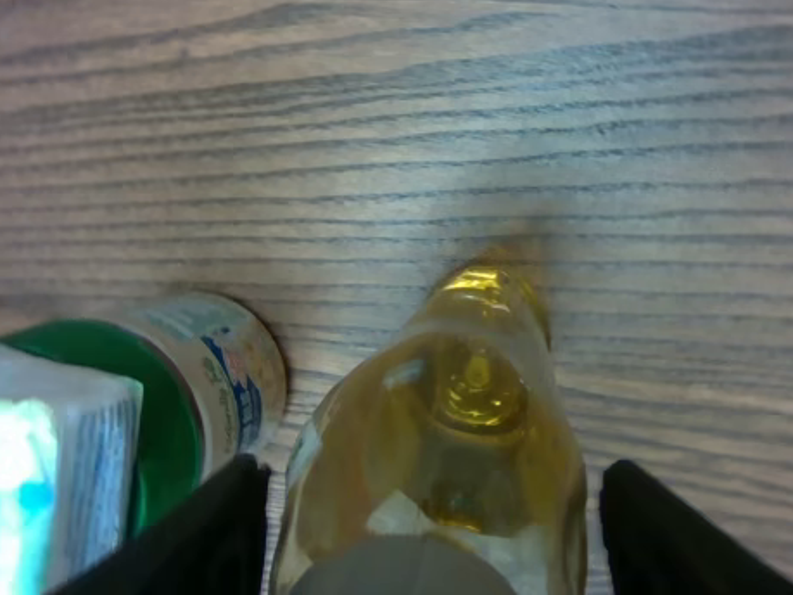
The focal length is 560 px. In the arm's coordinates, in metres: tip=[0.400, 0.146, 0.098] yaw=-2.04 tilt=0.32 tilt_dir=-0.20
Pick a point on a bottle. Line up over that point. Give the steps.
Bottle: at (403, 535)
Spot straight below the gripper: (476, 342)
Offset right in the image ≈ -0.003 m
Offset up in the image ≈ 0.006 m, ignoring height (the point only appears below the landing spot because of the viewpoint)
Image right, in the arm's axes = (cos(yaw), sin(yaw)) = (cos(-2.04), sin(-2.04)) = (-0.452, -0.892)
Image up, in the arm's axes = (-sin(yaw), cos(yaw)) = (0.892, -0.452)
Move = offset right × image right + offset up × image up = -0.003 × (-0.452, -0.892) + 0.006 × (0.892, -0.452) = (0.007, 0.000) m
Target = tip + move = (0.400, 0.146) + (0.007, 0.000) = (0.407, 0.146) m
Length of the move = √(0.007² + 0.000²) = 0.007 m
Lined up before the move (within 0.02 m)? 0.007 < 0.02, so yes
